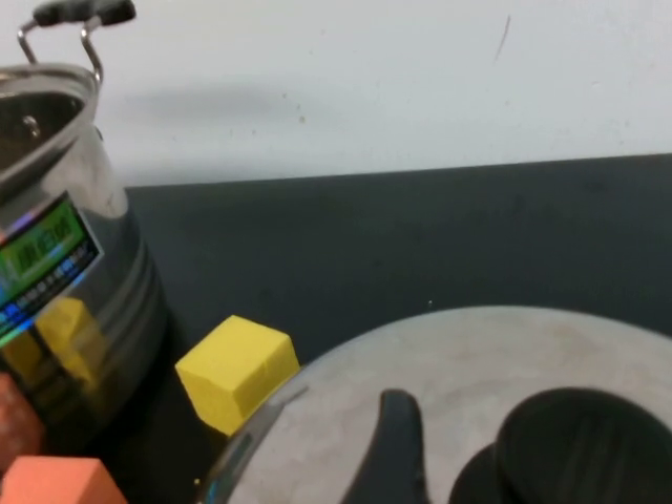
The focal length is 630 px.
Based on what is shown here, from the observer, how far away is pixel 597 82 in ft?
1.312

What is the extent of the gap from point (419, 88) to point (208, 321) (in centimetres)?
21.4

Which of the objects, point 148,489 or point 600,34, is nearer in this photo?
point 148,489

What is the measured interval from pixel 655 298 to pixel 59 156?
0.272 metres

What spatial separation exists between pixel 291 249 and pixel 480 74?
0.553ft

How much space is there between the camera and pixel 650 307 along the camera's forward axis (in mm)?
304

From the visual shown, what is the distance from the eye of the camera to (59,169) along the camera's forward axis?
241mm

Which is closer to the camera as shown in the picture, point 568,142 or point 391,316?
point 391,316

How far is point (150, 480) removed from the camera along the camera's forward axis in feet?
0.866

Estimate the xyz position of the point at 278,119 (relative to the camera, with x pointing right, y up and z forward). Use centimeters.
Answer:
(-4.0, 10.7, 46.7)

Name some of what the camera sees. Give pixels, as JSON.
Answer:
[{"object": "knob", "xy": [583, 446]}]

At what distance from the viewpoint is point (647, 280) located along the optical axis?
31.9 centimetres

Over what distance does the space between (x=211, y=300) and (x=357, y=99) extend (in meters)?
0.181

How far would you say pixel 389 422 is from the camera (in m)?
0.100

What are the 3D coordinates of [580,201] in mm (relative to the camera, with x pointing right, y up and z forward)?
(147, 39, 383)

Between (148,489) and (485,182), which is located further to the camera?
(485,182)

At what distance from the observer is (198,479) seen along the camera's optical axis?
10.24 inches

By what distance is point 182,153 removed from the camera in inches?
19.78
